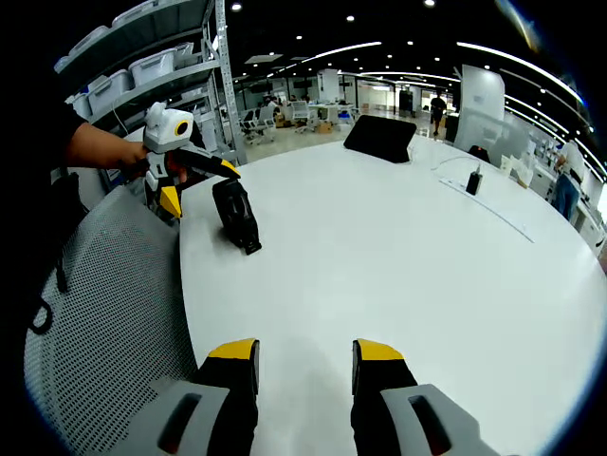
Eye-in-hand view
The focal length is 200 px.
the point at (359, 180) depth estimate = 405 millimetres
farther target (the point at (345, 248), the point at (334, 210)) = the point at (334, 210)
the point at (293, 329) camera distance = 182 millimetres
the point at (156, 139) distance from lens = 212 millimetres
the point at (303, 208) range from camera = 339 millimetres
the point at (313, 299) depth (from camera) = 206 millimetres
